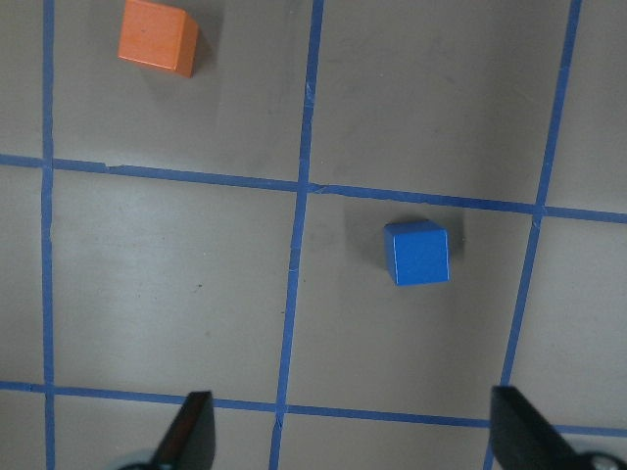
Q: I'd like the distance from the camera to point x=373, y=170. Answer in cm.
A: approx. 44.1 cm
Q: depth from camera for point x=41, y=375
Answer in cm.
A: approx. 47.2 cm
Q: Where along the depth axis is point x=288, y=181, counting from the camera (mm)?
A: approx. 441 mm
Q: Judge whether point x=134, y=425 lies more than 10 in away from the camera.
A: yes
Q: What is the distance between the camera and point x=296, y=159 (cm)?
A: approx. 43.7 cm
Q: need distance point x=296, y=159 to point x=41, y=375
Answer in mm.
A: approx. 347 mm
